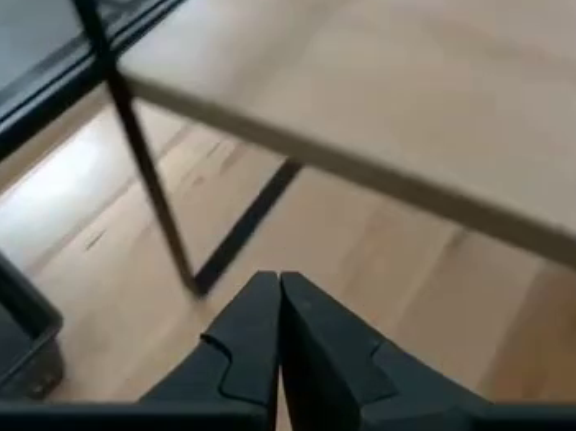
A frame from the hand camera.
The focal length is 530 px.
- What depth does the camera see the shelf @ (496,71) at in millimetres? Return JSON.
- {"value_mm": 156}
- Can you estimate how far the shelf @ (496,71) is from the spot at (470,213) in millimetres? Return JSON.
- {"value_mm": 47}
- Of the spot at (468,204) and the spot at (127,228), which lies nearer to the camera? Return JSON.
- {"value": "spot at (468,204)"}
- Taking the spot at (470,213) as the closer one, how much farther is the spot at (12,195) in millimetres? Return JSON.
- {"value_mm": 194}
- I'd like to know which is nearer the camera: the spot at (297,238) or the spot at (307,136). Return JSON.
- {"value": "spot at (307,136)"}
- What depth would a depth sensor at the camera report for the spot at (389,87) in millimetres? Return JSON.
- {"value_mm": 155}
